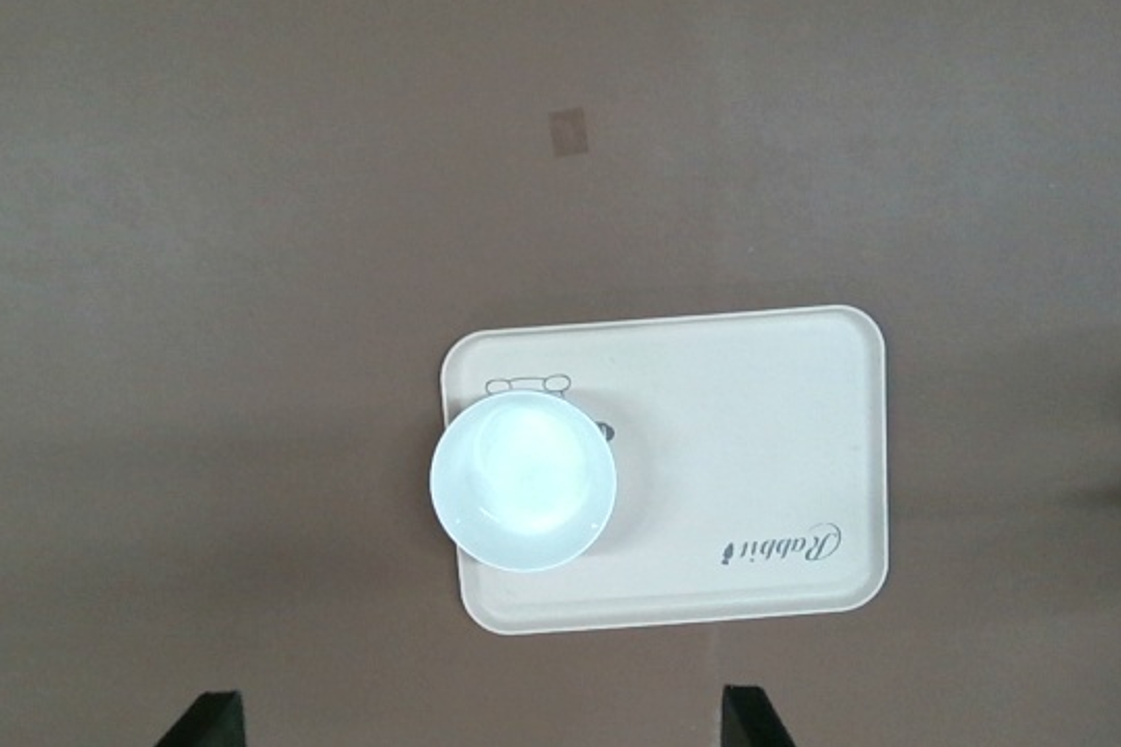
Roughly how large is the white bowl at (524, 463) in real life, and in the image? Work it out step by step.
Physical size ≈ 12.0 cm
Opposite edges: (430, 481), (615, 481)
Size in the image = 615 - 430 = 185 px
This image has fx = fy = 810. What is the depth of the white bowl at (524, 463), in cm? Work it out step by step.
Distance from the camera = focal length · physical size / size in the image = 810 · 12.0 / 185 = 52.5 cm
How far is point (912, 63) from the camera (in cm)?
53.0
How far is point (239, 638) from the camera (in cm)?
59.1
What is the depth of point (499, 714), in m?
0.598
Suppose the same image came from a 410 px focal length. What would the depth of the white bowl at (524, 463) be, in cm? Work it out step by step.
Distance from the camera = focal length · physical size / size in the image = 410 · 12.0 / 185 = 26.6 cm
